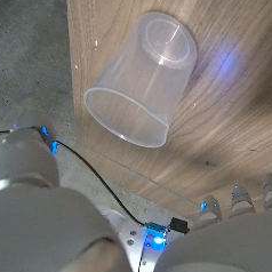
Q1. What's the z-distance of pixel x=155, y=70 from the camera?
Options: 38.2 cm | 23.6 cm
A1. 23.6 cm

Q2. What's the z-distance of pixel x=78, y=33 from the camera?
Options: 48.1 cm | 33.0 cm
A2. 33.0 cm

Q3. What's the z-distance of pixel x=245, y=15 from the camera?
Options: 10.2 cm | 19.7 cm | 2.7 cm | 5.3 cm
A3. 19.7 cm

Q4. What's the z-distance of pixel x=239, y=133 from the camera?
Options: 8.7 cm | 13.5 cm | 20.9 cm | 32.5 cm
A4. 32.5 cm

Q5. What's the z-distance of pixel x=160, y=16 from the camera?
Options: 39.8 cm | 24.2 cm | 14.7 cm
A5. 24.2 cm

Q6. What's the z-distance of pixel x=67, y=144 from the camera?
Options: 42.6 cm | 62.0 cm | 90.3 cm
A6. 90.3 cm

